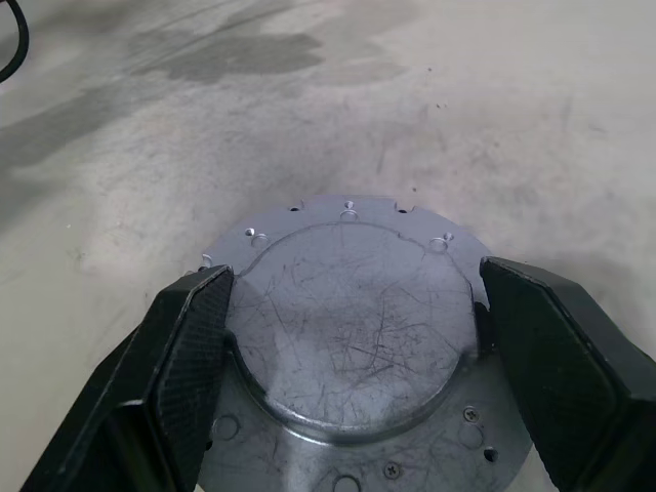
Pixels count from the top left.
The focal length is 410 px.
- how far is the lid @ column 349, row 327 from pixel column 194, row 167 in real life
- I get 6.2 inches.
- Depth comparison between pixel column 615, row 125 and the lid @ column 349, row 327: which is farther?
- Pixel column 615, row 125 is deeper.
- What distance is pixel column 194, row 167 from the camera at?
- I'd estimate 8.5 inches.
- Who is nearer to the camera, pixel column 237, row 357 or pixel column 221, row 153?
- It's pixel column 237, row 357.
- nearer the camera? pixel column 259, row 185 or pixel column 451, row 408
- That would be pixel column 451, row 408.
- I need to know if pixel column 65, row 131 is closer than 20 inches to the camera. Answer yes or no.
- Yes
